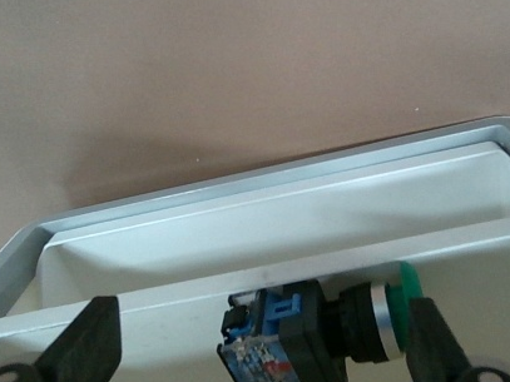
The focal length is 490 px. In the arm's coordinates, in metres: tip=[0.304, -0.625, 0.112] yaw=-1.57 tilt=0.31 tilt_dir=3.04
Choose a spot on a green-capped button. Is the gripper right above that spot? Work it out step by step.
Green-capped button: pixel (315, 336)
Where the gripper would land: (268, 280)
Error right in the image ≈ 0.018 m
Error up in the image ≈ -0.006 m
Image right, in the arm's axes = (cos(yaw), sin(yaw)) = (cos(-1.57), sin(-1.57)) = (0.001, -1.000)
Image up, in the arm's axes = (-sin(yaw), cos(yaw)) = (1.000, 0.001)
Move = error right × image right + error up × image up = 0.018 × (0.001, -1.000) + (-0.006) × (1.000, 0.001) = (-0.006, -0.018) m
Target = tip + move = (0.304, -0.625) + (-0.006, -0.018) = (0.298, -0.643) m
Length of the move = √((-0.006)² + (-0.018)²) = 0.019 m
Lined up (within 0.02 m)? 0.019 < 0.02, so yes
